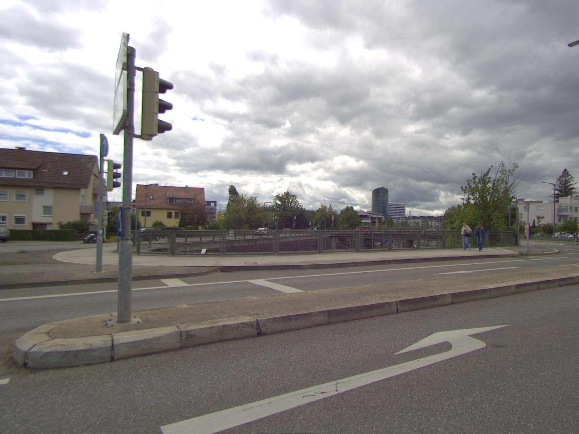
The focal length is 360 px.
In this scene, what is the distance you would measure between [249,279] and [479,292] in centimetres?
556

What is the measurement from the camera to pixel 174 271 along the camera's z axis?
35.4 ft

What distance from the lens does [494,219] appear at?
99.7 feet

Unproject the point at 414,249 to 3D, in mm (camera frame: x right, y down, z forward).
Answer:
(6604, 1678, 18714)

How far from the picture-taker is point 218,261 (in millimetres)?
12890

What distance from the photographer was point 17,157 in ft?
150

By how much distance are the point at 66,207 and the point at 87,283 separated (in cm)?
4243

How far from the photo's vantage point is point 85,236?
38.5m

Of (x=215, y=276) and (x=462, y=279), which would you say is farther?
(x=215, y=276)

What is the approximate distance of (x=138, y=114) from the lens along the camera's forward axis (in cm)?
461

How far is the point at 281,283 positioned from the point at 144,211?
233ft

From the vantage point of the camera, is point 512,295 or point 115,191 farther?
point 512,295

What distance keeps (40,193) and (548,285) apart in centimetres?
5149

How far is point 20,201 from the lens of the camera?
143 feet

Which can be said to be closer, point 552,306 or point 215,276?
point 552,306

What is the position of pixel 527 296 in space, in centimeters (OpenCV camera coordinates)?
(481, 153, 708)

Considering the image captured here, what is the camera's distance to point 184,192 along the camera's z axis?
254ft

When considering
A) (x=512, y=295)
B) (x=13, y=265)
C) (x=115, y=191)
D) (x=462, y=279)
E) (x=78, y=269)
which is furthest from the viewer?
(x=13, y=265)

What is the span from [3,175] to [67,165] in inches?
270

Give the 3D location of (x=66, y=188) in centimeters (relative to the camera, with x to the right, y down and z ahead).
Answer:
(-2781, -342, 4512)

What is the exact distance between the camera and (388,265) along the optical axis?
1318 centimetres

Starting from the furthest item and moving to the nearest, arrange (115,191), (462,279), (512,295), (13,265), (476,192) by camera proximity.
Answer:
1. (476,192)
2. (13,265)
3. (462,279)
4. (512,295)
5. (115,191)

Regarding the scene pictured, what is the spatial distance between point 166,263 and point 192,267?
168 centimetres
